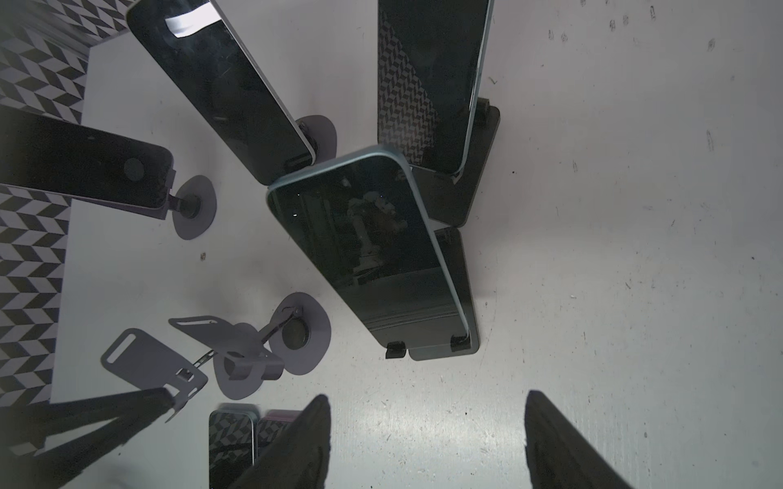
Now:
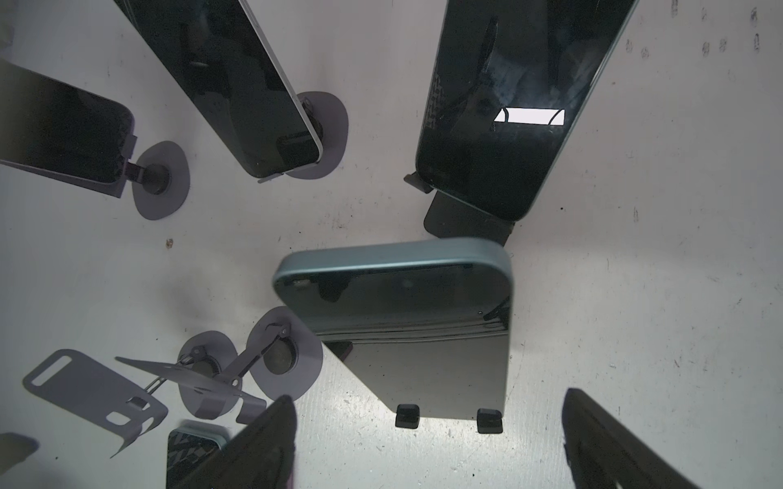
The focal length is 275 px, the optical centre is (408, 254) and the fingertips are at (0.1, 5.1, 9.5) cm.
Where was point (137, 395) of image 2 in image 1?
[185, 367]
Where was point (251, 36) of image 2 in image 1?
[253, 76]
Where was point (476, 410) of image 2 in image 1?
[449, 336]
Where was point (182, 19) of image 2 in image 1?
[206, 76]
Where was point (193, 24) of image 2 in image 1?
[214, 81]
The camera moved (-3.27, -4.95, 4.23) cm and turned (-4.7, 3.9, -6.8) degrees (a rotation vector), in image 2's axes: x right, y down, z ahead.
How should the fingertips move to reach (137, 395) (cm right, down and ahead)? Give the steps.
Match in image 1: (185, 367)
Lens distortion: small
Without the rotation = (185, 367) rotated by (4.7, -3.9, 6.8) degrees = (148, 319)
Parallax in y = 319 − 395 = -76 px
Pixels from centre = 319 − 254 = 65 px
Depth = (focal length × move down − pixels from centre × move ahead) ÷ parallax = (275 × (-4.95) − 65 × 4.23) ÷ (-76) = (-1361.25 − 274.95) ÷ (-76) = -1636.2 ÷ (-76) = 21.5 cm
Right of the camera ≈ -21.5 cm
Down from the camera ≈ 10.3 cm
From the fingertips = (right, down, depth) − fingertips = (-21.5, 10.3, 21.5) − (0.1, 5.1, 9.5) = (-21.6, 5.2, 12.0) cm
Between the fingers? no
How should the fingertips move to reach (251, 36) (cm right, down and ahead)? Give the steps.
Match in image 1: (253, 76)
Lens distortion: small, but non-square pixels can throw off triangulation
Depth by eye ≈ 17.4 cm
Right of the camera ≈ -10.1 cm
Down from the camera ≈ -13.0 cm
From the fingertips = (right, down, depth) − fingertips = (-10.1, -13.0, 17.4) − (0.1, 5.1, 9.5) = (-10.2, -18.1, 7.9) cm
Between the fingers? no
